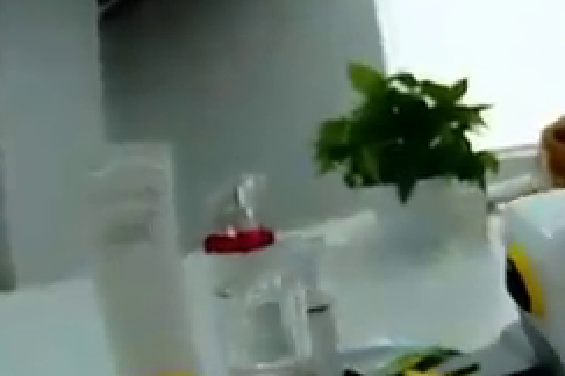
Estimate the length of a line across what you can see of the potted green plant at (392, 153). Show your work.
Actual span ≈ 37.0 cm
Edge pixels: (317, 142), (494, 169)
Span in the image = √((494 - 317)² + (169 - 142)²) = 179 px
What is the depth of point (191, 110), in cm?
325.0
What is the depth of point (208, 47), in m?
3.164
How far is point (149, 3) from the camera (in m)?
3.549
